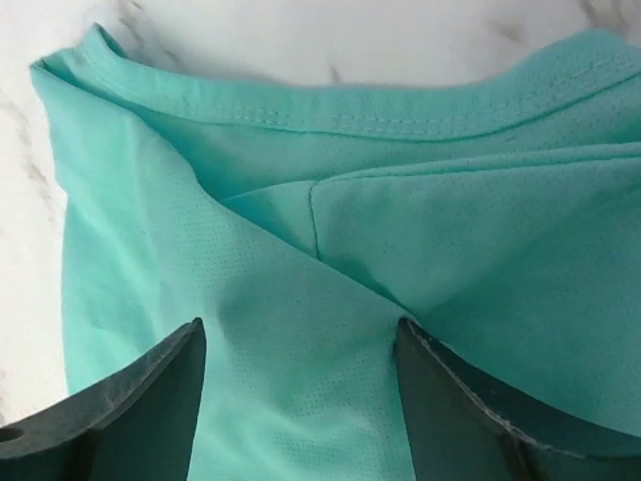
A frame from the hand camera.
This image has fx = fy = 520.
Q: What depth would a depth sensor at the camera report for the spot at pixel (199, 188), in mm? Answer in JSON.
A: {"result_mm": 164}
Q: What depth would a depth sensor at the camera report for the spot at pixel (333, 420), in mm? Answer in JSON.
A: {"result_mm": 153}
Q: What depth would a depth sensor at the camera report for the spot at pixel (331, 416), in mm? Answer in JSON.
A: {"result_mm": 153}
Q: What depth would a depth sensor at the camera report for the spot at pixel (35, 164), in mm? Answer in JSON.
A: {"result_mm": 244}
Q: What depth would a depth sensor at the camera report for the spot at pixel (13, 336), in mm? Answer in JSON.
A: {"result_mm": 278}
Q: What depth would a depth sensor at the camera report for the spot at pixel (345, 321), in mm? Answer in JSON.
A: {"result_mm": 150}
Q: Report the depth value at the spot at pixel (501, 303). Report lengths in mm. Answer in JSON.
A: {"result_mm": 133}
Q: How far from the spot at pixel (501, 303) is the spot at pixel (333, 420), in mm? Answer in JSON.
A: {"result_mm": 60}
